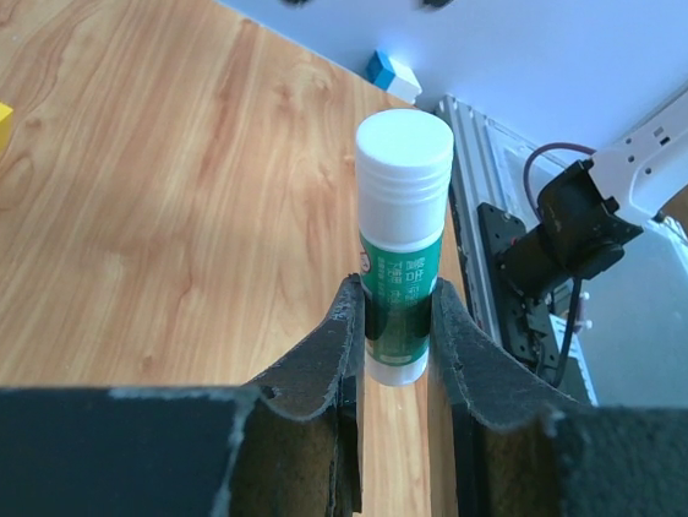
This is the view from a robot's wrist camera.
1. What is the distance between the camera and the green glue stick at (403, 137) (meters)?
I'd say 0.10 meters.
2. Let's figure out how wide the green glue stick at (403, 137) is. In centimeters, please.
I'd put it at 2 centimeters.
